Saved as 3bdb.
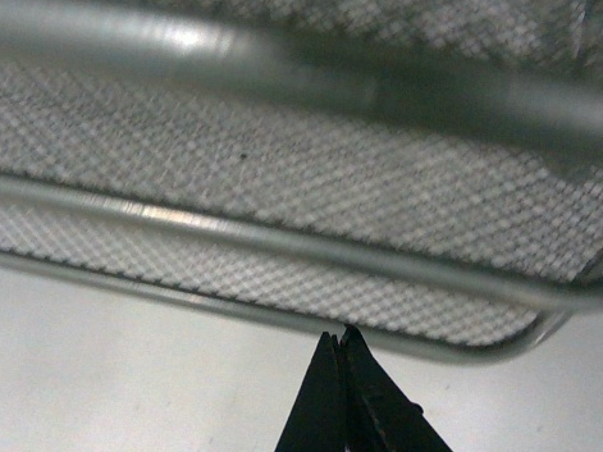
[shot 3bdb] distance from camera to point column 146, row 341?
About 0.190 metres.
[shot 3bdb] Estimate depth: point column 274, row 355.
About 0.187 metres.
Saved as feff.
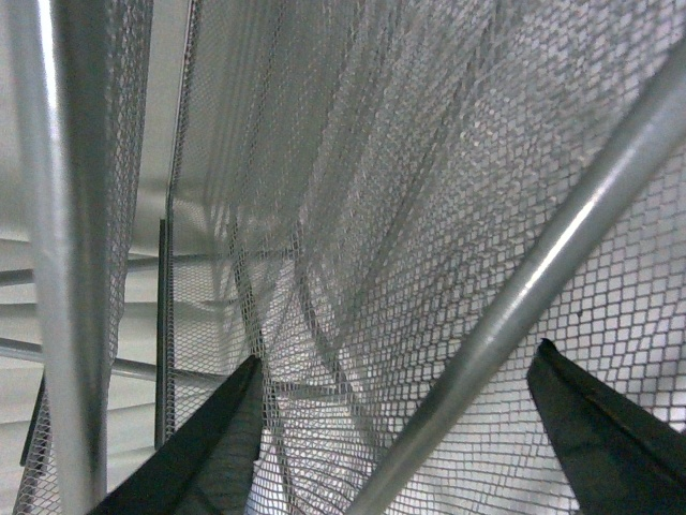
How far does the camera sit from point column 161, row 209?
About 0.388 metres.
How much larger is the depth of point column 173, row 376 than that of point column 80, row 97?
About 0.183 metres.
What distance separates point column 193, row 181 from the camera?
About 0.387 metres.
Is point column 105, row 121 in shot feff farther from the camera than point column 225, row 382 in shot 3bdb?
No.
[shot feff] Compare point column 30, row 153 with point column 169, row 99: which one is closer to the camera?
Point column 30, row 153.
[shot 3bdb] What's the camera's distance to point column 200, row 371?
About 0.188 metres.
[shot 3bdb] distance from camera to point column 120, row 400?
About 0.188 metres.
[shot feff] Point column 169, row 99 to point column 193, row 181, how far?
About 0.075 metres.
